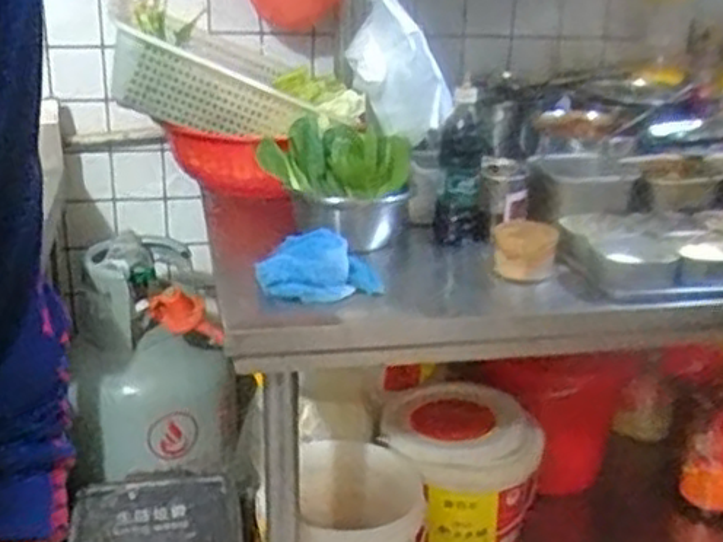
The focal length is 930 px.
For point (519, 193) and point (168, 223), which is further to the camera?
point (168, 223)

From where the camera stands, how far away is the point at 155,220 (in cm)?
167.2

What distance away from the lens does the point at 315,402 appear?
154.9 centimetres

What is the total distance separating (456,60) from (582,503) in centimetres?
99.1

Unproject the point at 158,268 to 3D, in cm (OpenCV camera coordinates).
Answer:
(-36.9, -0.4, 166.5)

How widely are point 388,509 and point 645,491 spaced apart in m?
0.65

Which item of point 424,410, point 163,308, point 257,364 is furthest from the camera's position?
point 424,410

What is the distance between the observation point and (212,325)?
151.5 cm

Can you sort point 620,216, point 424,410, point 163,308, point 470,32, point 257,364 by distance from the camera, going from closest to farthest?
point 257,364 → point 620,216 → point 163,308 → point 424,410 → point 470,32

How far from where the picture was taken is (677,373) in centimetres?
189.4

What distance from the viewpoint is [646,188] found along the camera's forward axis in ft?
4.54

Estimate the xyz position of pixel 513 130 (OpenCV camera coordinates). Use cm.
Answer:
(28.5, -26.3, 174.8)

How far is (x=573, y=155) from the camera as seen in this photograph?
4.940 feet

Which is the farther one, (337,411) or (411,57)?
(337,411)

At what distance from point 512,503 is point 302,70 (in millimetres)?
885

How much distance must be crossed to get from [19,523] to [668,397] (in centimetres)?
169.9

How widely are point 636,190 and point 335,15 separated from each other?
63.2 centimetres

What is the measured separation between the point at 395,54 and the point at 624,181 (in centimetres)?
38.8

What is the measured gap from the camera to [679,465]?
186.3 centimetres

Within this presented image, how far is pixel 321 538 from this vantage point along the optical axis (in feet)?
4.36

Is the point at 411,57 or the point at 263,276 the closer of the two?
the point at 263,276

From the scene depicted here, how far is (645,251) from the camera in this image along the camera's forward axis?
1.27 metres

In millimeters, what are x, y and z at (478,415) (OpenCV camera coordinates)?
(208, 258, 1657)
